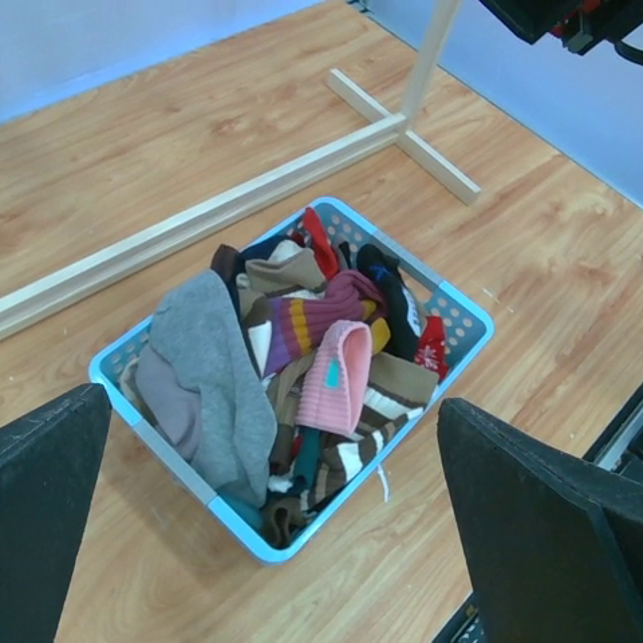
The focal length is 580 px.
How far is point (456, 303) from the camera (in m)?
0.529
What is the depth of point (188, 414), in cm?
41.8
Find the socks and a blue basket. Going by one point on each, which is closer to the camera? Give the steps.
Socks: at (324, 362), depth ≈ 41.2 cm
Blue basket: at (472, 322), depth ≈ 52.3 cm
Compare the depths: 41.2 < 52.3
Closer to the camera: socks
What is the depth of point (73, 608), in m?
0.427
